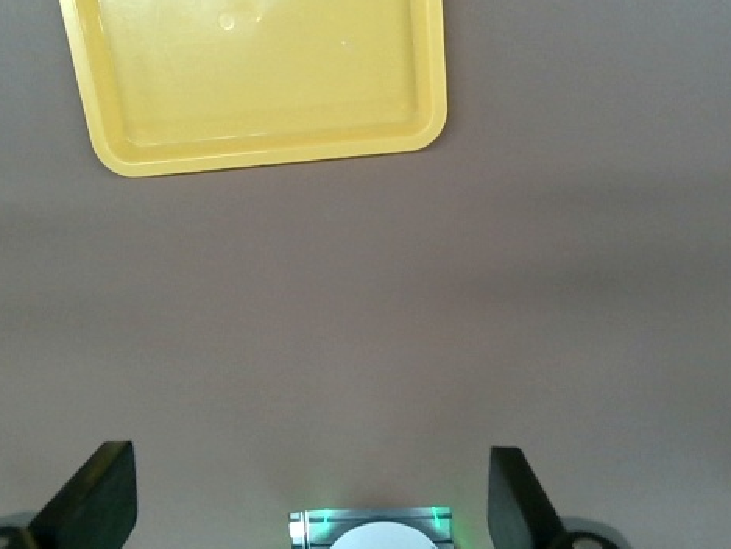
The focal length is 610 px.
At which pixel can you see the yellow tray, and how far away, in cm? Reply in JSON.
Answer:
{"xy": [243, 8], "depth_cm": 53.8}

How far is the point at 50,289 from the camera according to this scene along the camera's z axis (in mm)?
638

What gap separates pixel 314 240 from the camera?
62.1cm

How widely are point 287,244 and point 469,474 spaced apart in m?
0.35

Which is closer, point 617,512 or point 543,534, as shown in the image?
point 543,534

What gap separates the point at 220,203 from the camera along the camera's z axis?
606 mm

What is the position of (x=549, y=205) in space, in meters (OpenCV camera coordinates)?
(0.186, -0.071, 0.609)

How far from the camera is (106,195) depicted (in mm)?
602

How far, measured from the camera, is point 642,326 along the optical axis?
0.66 m

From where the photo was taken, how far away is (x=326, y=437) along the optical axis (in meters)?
0.71

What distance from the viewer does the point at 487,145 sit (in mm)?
587

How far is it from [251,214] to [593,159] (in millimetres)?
345

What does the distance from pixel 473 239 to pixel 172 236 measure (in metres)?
0.31

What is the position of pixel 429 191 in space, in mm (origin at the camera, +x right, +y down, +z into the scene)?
(64, -84, 603)

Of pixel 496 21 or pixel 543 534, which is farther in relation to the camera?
pixel 496 21

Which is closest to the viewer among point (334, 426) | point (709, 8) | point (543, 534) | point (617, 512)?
point (543, 534)

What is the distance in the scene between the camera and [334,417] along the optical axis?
27.50 inches

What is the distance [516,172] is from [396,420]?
309mm
